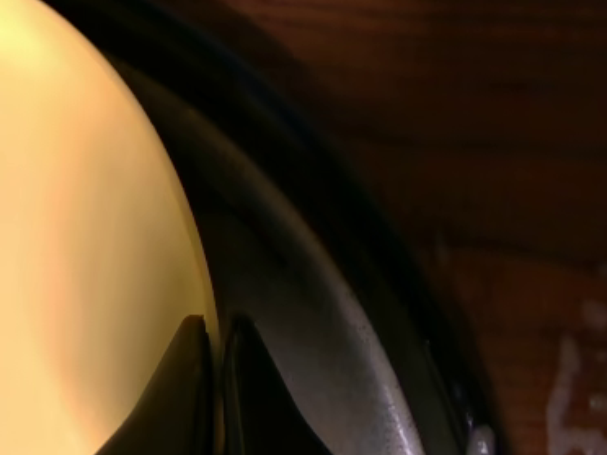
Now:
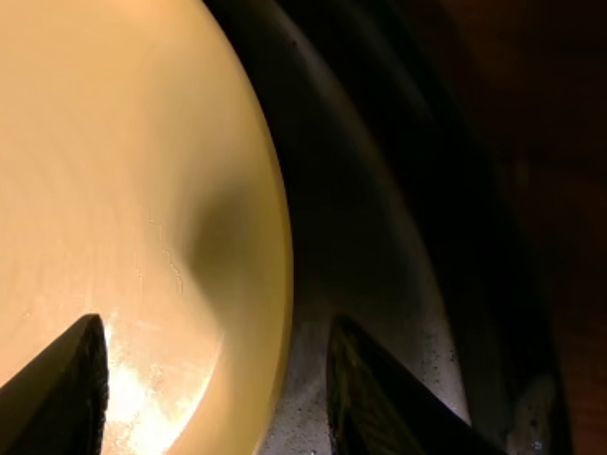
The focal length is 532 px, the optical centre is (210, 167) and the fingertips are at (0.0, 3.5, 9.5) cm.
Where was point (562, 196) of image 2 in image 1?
[476, 270]
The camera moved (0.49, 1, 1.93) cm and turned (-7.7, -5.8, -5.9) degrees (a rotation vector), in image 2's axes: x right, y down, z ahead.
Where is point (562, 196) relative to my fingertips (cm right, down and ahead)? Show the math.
In image 1: (476, 270)
Lens distortion: small
With the camera's turn undone = (476, 270) rotated by (7.7, 5.8, 5.9) degrees = (532, 231)
Disparity in y = 231 - 196 = 35 px
Pixels from centre = 231 - 167 = 64 px
Depth = (focal length * move down - pixels from centre * move ahead) / disparity = (532 * 1 - 64 * 1.93) / 35 = (532 - 123.52) / 35 = 408.48 / 35 = 11.7 cm
Right of the camera = (x - centre x) * depth / focal length = (562 - 210) * 11.7 / 532 = 7.7 cm
Down from the camera = (y - centre y) * depth / focal length = (196 - 167) * 11.7 / 532 = 0.6 cm
From the fingertips = (right, down, depth) - fingertips = (7.7, 0.6, 11.7) - (0.0, 3.5, 9.5) = (7.7, -2.9, 2.2) cm
Would the fingertips close on that exact spot? no
